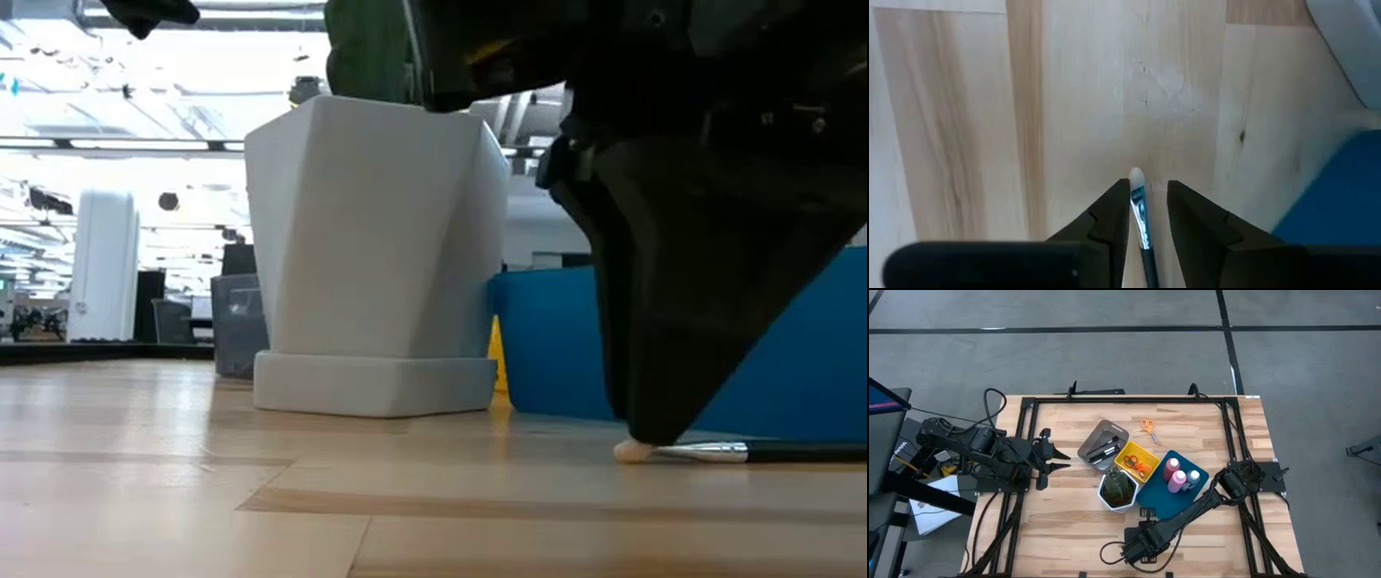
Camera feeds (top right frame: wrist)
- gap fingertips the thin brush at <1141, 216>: 1.8 centimeters
